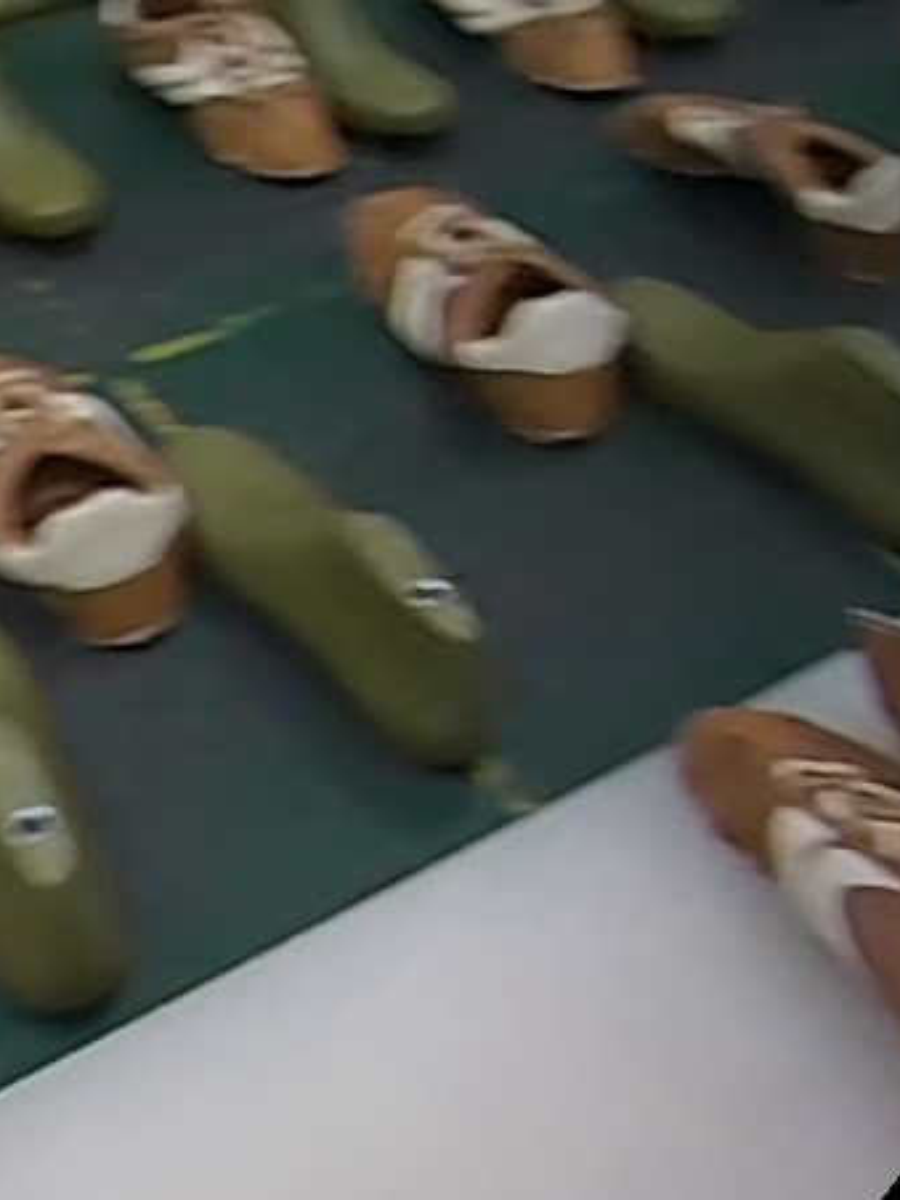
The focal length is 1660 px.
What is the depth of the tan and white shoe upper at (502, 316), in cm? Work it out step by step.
Edges: (351, 201), (618, 409)
Actual span ≈ 20.3 cm
Apparent span = √((618 - 351)² + (409 - 201)²) = 338 px
Depth = focal length · actual span / apparent span = 1660 · 20.3 / 338 = 99.7 cm
